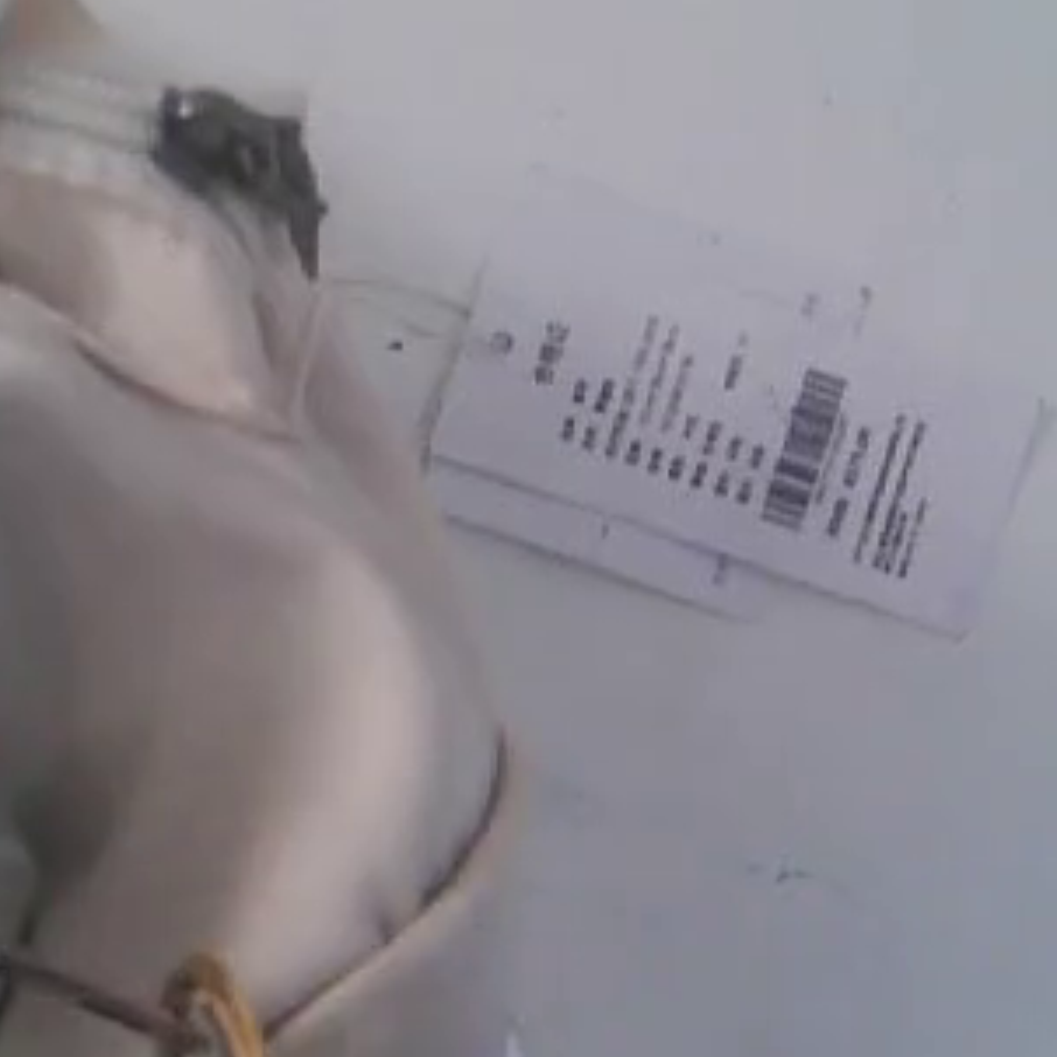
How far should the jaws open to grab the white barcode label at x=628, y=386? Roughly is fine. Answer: 0.05 m
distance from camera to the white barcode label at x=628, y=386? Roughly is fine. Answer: 0.33 m
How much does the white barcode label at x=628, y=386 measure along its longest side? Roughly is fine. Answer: 0.11 m
